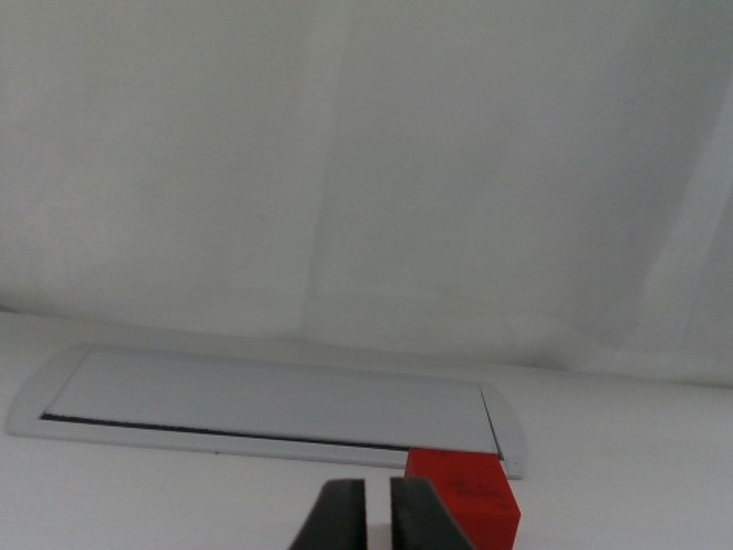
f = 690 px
How far away does the red cube near (466, 492) sit from the point where this was shot in millimeters?
approx. 336 mm
What's the depth of the spot at pixel (518, 463) in this frame in millimeters?
approx. 446 mm
What depth does the camera see the spot at pixel (358, 451) at in millimeters?
approx. 442 mm
What is the direct line distance between the spot at pixel (261, 454) and the red cube near (466, 492) in millimeters?
approx. 145 mm
How far are the spot at pixel (466, 249) and the spot at pixel (0, 407) from each other in millimeters?
approx. 339 mm
Depth of the spot at pixel (466, 249) from the viewer in millimeters?
approx. 545 mm
